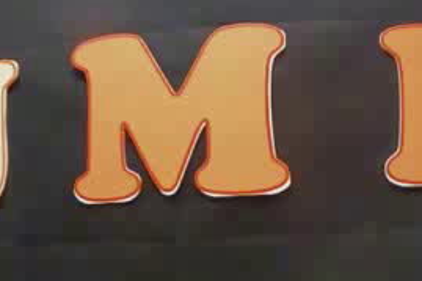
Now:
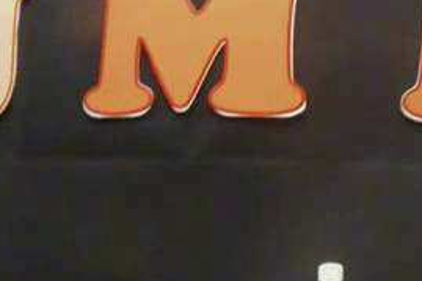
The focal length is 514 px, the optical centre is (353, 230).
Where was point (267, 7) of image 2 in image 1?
[243, 84]
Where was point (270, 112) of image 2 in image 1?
[256, 190]
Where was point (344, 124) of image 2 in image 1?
[330, 196]
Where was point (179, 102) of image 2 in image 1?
[167, 185]
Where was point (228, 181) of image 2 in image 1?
[221, 258]
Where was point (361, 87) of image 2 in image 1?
[343, 157]
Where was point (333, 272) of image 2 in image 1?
out of view
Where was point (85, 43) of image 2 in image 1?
[71, 128]
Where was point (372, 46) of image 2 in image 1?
[350, 114]
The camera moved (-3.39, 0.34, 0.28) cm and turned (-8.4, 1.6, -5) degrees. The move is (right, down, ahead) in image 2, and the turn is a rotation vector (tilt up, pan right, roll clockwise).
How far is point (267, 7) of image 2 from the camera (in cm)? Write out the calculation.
Match in image 1: (243, 84)
Lens distortion: too large to triangulate
Estimated depth: about 68.4 cm
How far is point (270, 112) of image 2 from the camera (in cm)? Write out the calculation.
Match in image 1: (256, 190)
Lens distortion: too large to triangulate
Estimated depth: about 73.1 cm
